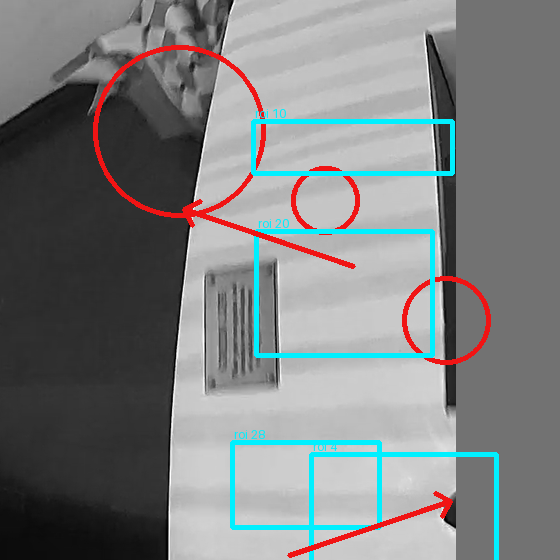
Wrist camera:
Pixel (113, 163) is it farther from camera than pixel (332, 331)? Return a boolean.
true
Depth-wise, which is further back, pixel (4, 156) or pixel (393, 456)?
pixel (4, 156)
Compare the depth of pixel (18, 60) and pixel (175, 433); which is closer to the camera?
pixel (175, 433)
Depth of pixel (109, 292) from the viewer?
approx. 1.040 m
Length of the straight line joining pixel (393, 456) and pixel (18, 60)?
approx. 1.242 m
